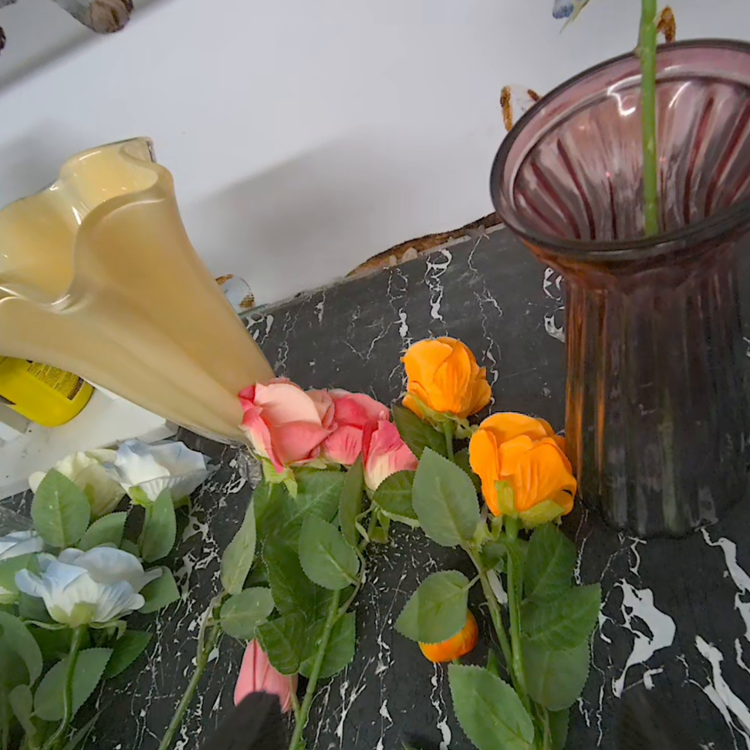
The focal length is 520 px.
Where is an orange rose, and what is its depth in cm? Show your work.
Pixel: (521, 463)
Edge pixels: (505, 412), (539, 522)
Apparent span = √((539 - 505)² + (522 - 412)²) = 115 px
Physical span ≈ 6.7 cm
Distance = focal length × physical span / apparent span = 520 × 6.7 / 115 = 30.3 cm
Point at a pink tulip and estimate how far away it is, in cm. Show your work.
Pixel: (253, 672)
Edge pixels: (240, 670), (296, 685)
Apparent span = √((296 - 240)² + (685 - 670)²) = 58 px
Physical span ≈ 3.5 cm
Distance = focal length × physical span / apparent span = 520 × 3.5 / 58 = 31.4 cm
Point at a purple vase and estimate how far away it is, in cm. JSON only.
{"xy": [654, 350], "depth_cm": 19.9}
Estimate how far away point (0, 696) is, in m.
0.408
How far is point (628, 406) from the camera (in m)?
0.226
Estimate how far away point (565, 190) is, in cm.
20.1
